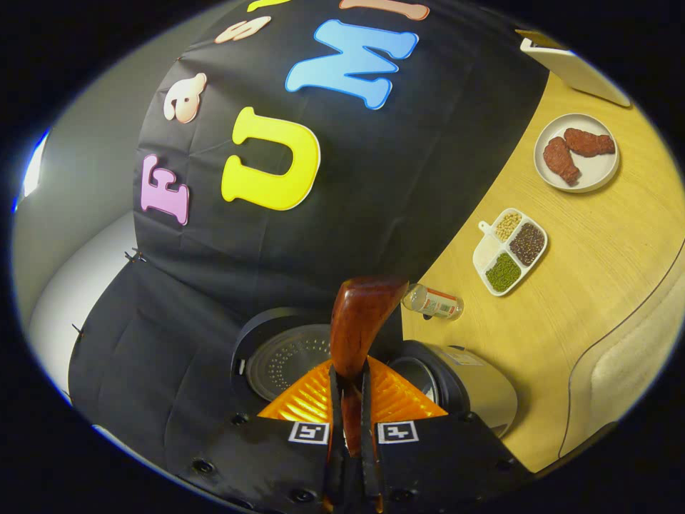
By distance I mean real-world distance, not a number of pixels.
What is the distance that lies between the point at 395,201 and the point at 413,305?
34.7 cm

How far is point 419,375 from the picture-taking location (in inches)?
10.20

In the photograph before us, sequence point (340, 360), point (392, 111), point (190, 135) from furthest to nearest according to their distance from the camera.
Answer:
point (190, 135) → point (392, 111) → point (340, 360)

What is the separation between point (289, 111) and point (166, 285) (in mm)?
1096

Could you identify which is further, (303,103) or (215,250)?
(215,250)

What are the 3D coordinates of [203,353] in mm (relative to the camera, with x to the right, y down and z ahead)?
(-582, 446, 740)

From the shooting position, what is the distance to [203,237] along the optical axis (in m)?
0.83

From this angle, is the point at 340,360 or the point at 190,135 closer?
the point at 340,360

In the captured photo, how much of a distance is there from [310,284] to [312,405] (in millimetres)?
755

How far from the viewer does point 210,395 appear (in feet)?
1.97

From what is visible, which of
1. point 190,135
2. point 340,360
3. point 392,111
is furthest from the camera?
point 190,135

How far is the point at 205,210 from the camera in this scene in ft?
2.51

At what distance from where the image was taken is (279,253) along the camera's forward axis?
2.578 feet

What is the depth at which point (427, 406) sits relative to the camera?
0.251 feet

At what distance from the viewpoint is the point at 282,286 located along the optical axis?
0.85 metres

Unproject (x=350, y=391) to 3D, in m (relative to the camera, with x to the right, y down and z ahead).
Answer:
(0.004, 0.086, 0.108)

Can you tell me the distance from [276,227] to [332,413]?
723 mm

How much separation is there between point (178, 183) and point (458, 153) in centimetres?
104.2

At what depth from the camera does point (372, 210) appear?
66.6 cm

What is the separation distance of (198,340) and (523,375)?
3.541 feet

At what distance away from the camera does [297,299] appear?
0.87 m

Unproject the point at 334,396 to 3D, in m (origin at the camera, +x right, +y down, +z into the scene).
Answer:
(-0.005, 0.074, 0.090)

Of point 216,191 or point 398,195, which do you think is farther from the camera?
point 216,191
